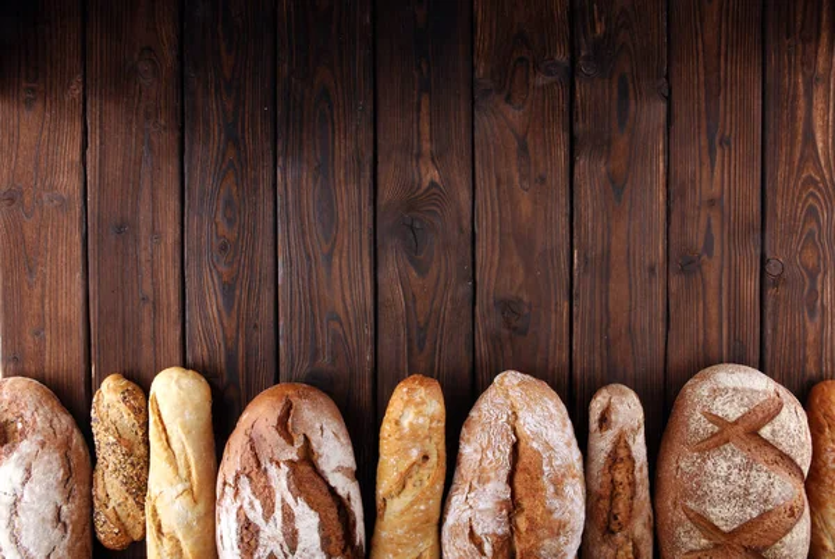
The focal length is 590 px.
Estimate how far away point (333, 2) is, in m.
0.645
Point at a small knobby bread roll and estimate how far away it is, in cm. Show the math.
Pixel: (120, 462)
Edges: (120, 374), (120, 548)
Apparent span = 548 - 374 = 174 px
True span: about 18.5 cm
Distance from the camera = focal length * true span / apparent span = 590 * 18.5 / 174 = 62.7 cm
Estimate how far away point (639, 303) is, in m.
0.645
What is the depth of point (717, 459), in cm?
58.0
